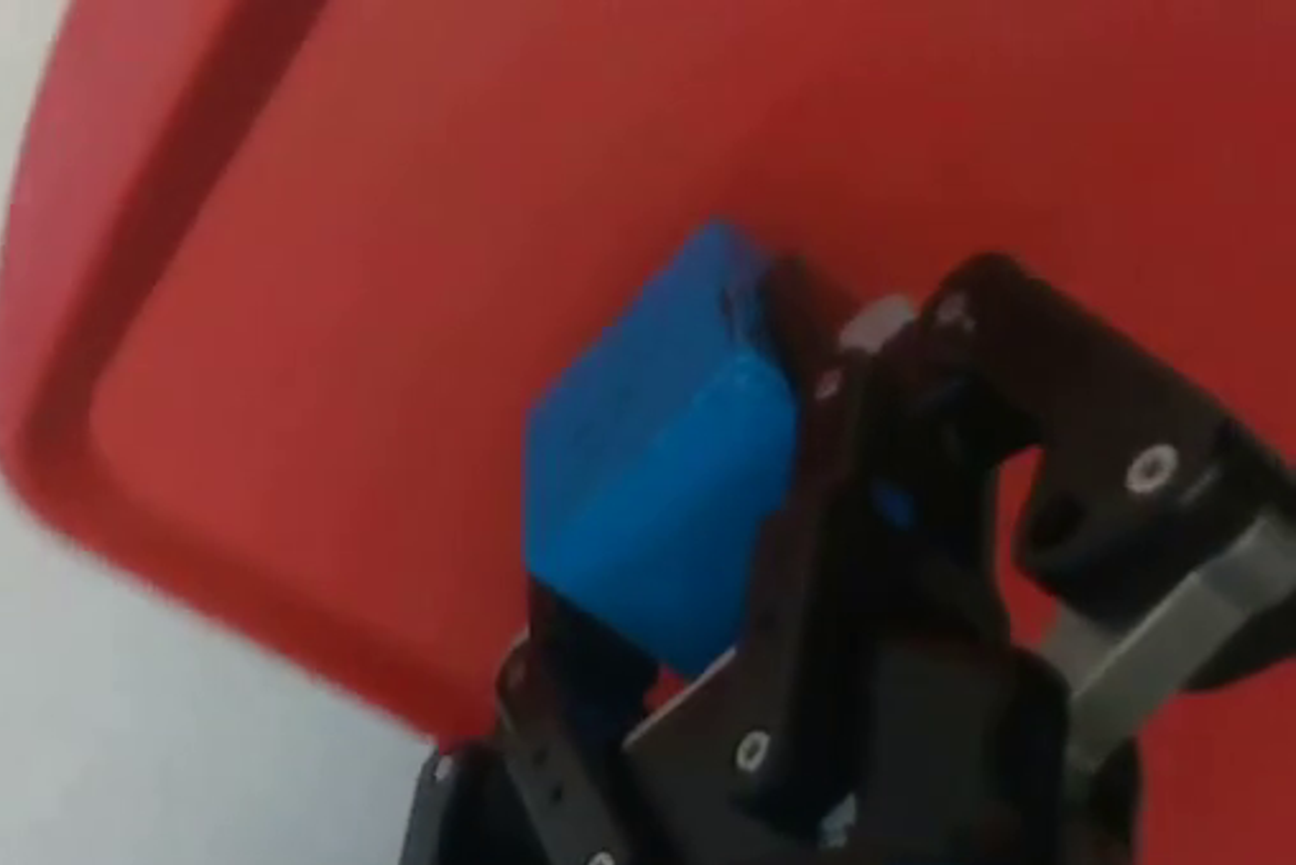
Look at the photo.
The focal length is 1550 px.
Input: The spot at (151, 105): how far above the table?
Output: ~0.021 metres
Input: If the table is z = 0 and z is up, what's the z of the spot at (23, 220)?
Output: ~0.020 metres
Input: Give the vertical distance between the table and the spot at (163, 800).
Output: ~0.000 metres
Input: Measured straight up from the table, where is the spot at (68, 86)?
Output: ~0.022 metres
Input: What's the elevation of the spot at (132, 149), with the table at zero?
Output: ~0.021 metres
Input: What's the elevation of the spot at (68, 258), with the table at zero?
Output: ~0.019 metres
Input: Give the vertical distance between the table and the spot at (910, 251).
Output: ~0.000 metres
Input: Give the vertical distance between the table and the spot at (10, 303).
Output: ~0.018 metres
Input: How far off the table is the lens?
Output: ~0.281 metres
